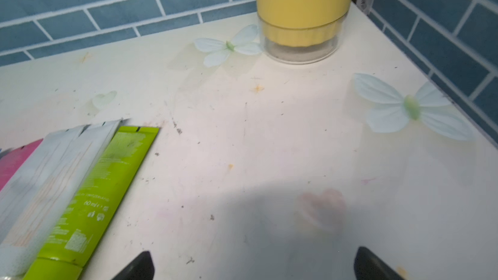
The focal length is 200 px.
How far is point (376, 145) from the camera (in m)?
0.189
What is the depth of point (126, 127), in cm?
23.1
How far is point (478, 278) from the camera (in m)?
0.127
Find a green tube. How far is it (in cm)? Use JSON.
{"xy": [107, 198], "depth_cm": 17.2}
